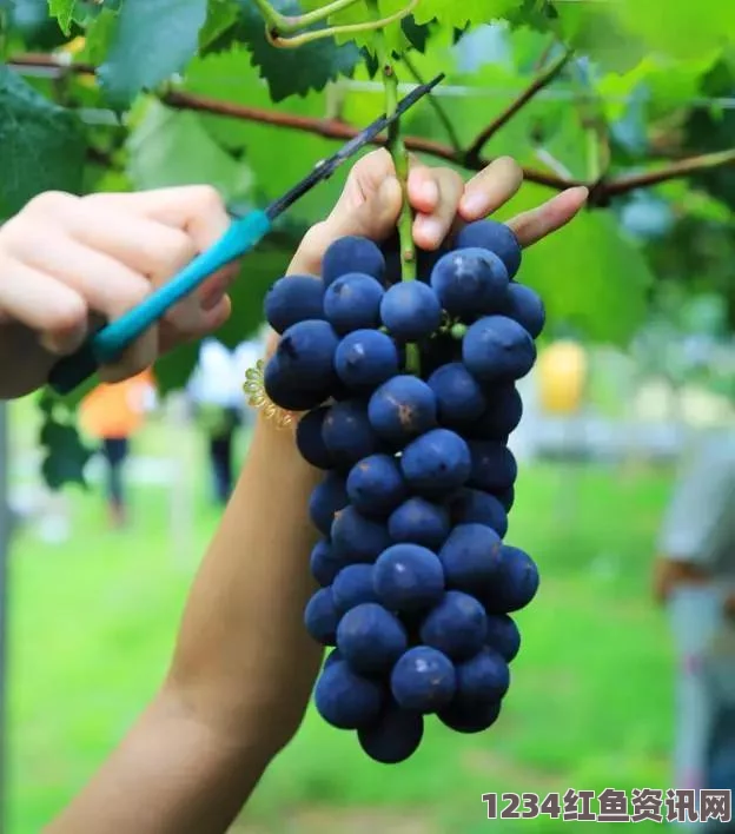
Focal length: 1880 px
* **the bunch of dark grapes located at x=411, y=475 observed depth:** 63 centimeters
* **the single grape located at x=470, y=283 observed depth:** 64 centimeters
* **longest side of the scissors located at x=207, y=262:** 17 centimeters
